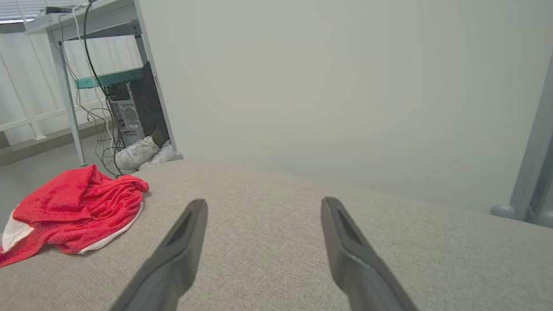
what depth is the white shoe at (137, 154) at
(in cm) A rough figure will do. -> 129 centimeters
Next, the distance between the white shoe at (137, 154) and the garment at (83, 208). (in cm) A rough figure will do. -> 100 centimeters
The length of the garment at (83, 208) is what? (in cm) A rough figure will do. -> 18 centimeters
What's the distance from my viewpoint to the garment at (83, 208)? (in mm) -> 357 millimeters
